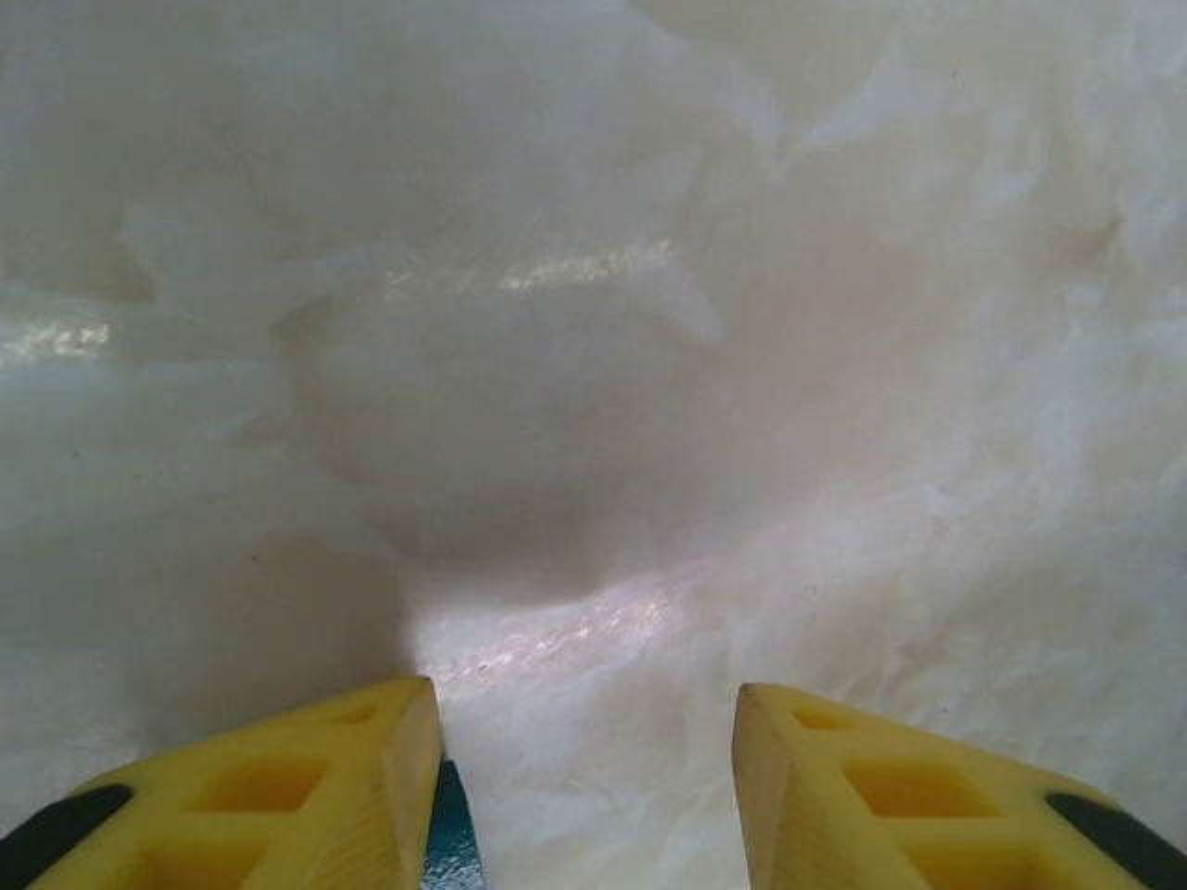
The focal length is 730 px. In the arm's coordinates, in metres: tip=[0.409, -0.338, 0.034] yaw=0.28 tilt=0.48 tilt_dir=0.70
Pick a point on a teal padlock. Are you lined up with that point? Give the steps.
Teal padlock: at (447, 839)
Going straight down, the gripper lands at: (543, 660)
Offset right in the image ~ -0.018 m
Offset up in the image ~ -0.017 m
Image right, in the arm's axes = (cos(yaw), sin(yaw)) = (cos(0.28), sin(0.28)) = (0.961, 0.276)
Image up, in the arm's axes = (-sin(yaw), cos(yaw)) = (-0.276, 0.961)
Move = offset right * image right + offset up * image up = -0.018 * (0.961, 0.276) + (-0.017) * (-0.276, 0.961) = (-0.013, -0.021) m
Goal = tip + move = (0.409, -0.338) + (-0.013, -0.021) = (0.396, -0.359) m
Distance to move = sqrt((-0.013)**2 + (-0.021)**2) = 0.025 m
Lined up (within 0.02 m)? 0.025 >= 0.02, so no
